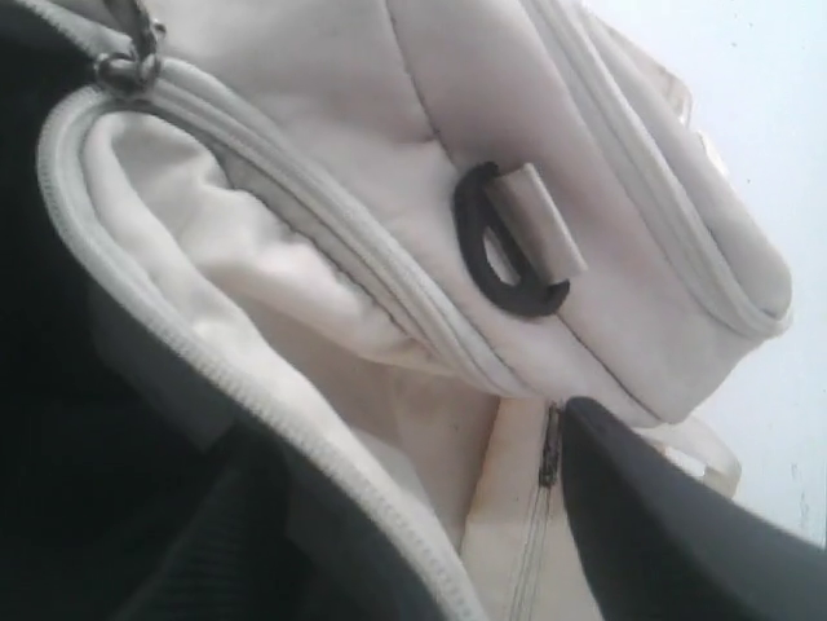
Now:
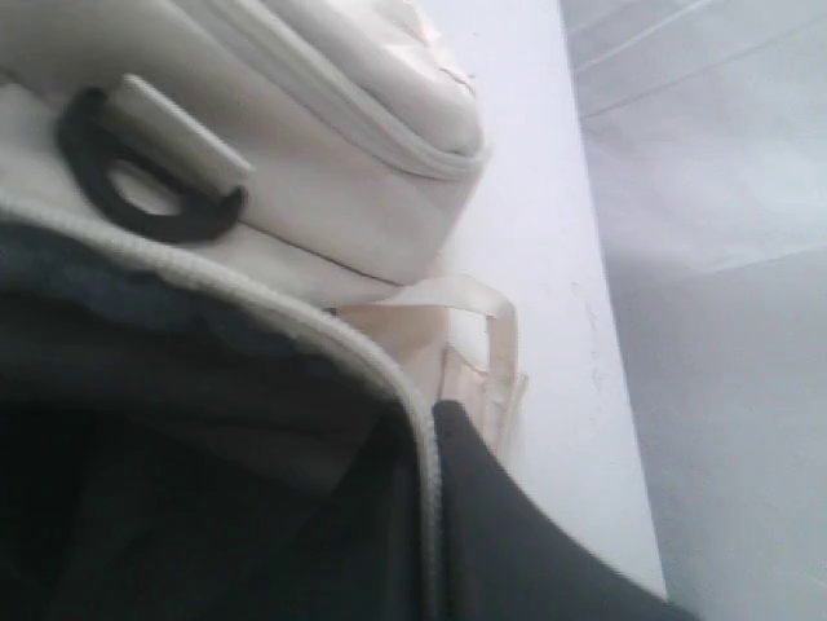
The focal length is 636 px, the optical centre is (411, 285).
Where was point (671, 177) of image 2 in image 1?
out of view
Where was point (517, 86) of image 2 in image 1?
[798, 255]
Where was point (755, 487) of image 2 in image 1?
out of view
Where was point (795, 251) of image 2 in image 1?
out of view
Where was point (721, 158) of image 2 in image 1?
out of view
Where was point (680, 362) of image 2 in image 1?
out of view
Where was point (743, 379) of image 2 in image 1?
out of view
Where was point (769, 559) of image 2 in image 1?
out of view
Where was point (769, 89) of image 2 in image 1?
out of view
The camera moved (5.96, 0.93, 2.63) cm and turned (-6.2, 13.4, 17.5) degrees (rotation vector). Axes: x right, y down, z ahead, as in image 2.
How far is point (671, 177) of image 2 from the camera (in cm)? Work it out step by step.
Same point in image 1: out of view, so can't triangulate
Depth by eye ≈ 52.8 cm
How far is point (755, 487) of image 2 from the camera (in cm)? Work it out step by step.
Same point in image 1: out of view, so can't triangulate
Depth by eye ≈ 51.0 cm
